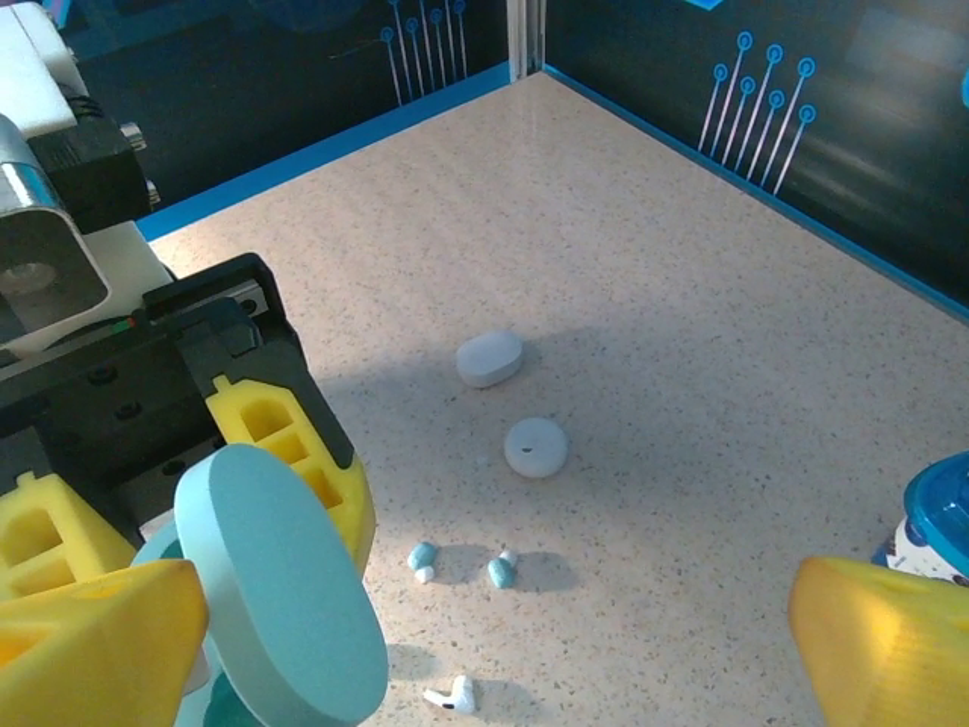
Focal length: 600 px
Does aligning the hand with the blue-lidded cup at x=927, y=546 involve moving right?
yes
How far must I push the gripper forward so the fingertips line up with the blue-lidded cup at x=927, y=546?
7.4 in
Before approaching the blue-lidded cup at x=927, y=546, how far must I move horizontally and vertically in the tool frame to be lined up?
9.8 in right, then 6.5 in down
